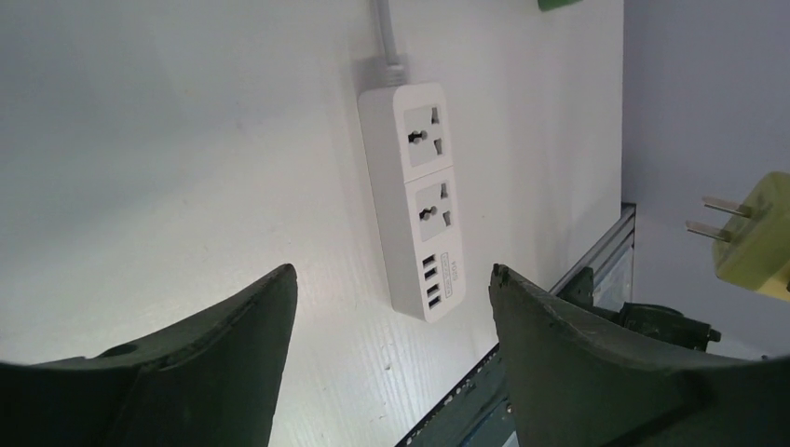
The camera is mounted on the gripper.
Which side of the fingers is the plug seen at [753, 239] on, and how far over? I need it in cm. Answer: Right 12.8 cm
In a straight line, how far is the white power strip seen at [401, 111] from the fingertips? I need it in cm. Answer: 11.8 cm
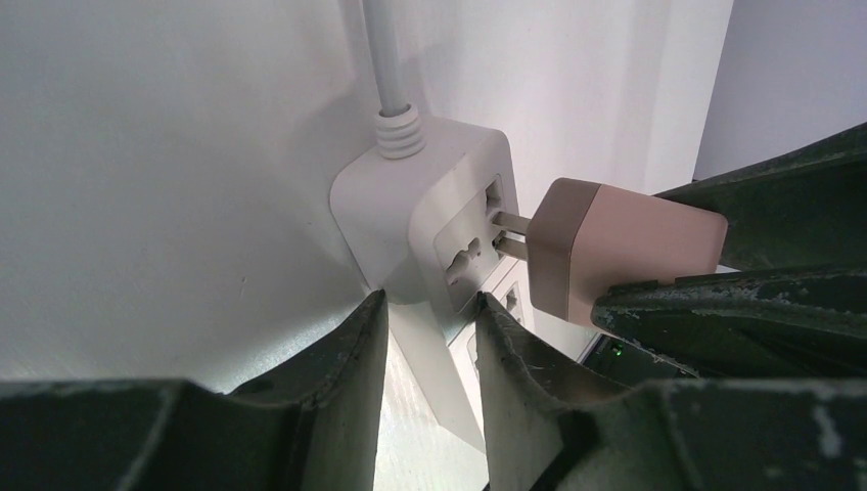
Which side of the fingers is the plug seen at [612, 235] on, and how far over? I need it in cm. Answer: Right 4.5 cm
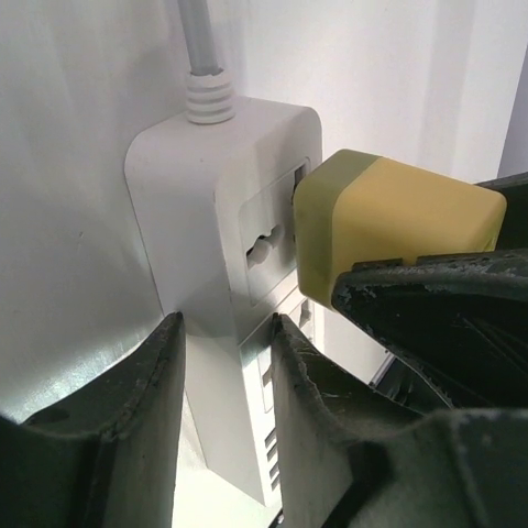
Which side of the fingers is the white power strip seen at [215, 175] on, and how far over? I need it in cm. Answer: Left 0.2 cm
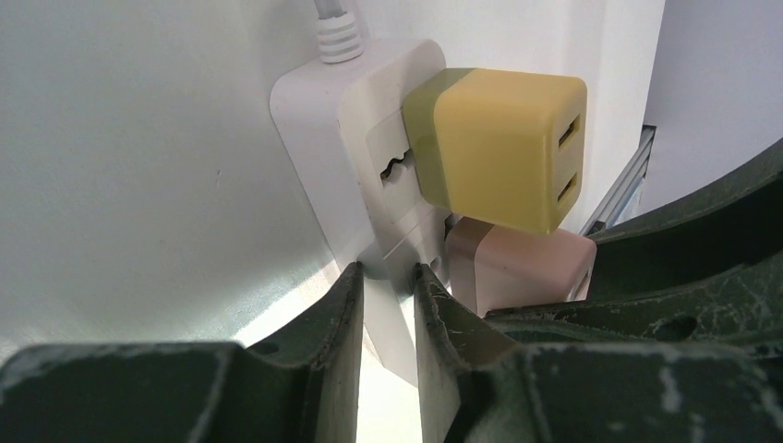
Which side of the fingers is the white power strip on, and how far over? I need it in cm. Answer: Left 1.3 cm
